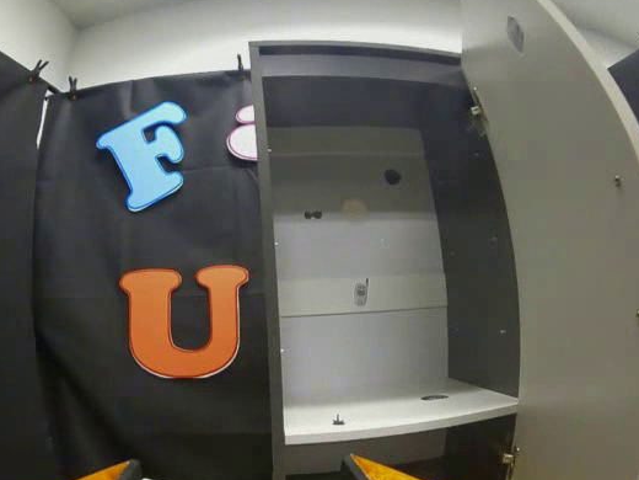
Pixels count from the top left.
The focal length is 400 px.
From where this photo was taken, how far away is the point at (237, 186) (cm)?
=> From the viewpoint of this photo, the point at (237, 186) is 94.7 centimetres away.
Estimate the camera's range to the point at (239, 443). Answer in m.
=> The point at (239, 443) has a depth from the camera of 0.771 metres.
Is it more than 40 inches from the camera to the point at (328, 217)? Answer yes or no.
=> no
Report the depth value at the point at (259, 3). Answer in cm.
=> Seen from the camera, the point at (259, 3) lies at a depth of 155.9 centimetres.
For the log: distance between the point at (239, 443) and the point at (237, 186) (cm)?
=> The vector from the point at (239, 443) to the point at (237, 186) has a length of 70.1 centimetres.
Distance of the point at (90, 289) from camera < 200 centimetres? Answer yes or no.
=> yes
